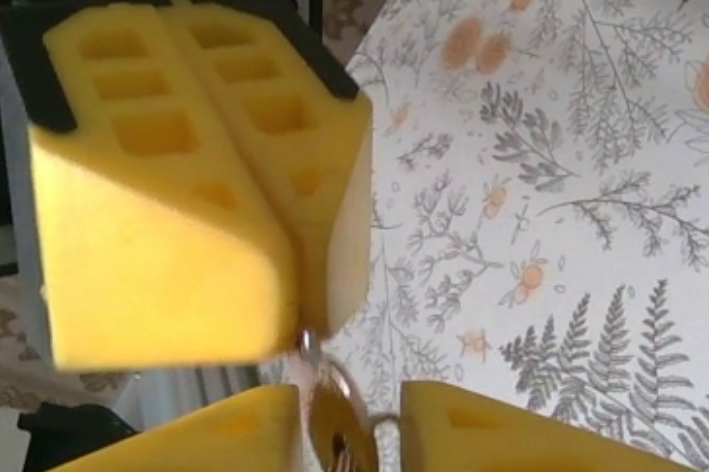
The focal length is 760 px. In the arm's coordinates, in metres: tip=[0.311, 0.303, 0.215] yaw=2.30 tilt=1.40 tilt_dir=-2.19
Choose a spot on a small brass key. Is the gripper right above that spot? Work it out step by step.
Small brass key: at (337, 426)
Spot straight below the gripper: (351, 416)
Error right in the picture ≈ 0.001 m
Error up in the picture ≈ -0.002 m
Picture right, in the arm's axes = (cos(yaw), sin(yaw)) = (cos(2.30), sin(2.30)) = (-0.666, 0.746)
Picture up, in the arm's axes = (-sin(yaw), cos(yaw)) = (-0.746, -0.666)
Move = error right × picture right + error up × picture up = 0.001 × (-0.666, 0.746) + (-0.002) × (-0.746, -0.666) = (0.001, 0.002) m
Target = tip + move = (0.311, 0.303) + (0.001, 0.002) = (0.312, 0.305) m
Length of the move = √(0.001² + 0.002²) = 0.002 m
Lined up (within 0.02 m)? 0.002 < 0.02, so yes
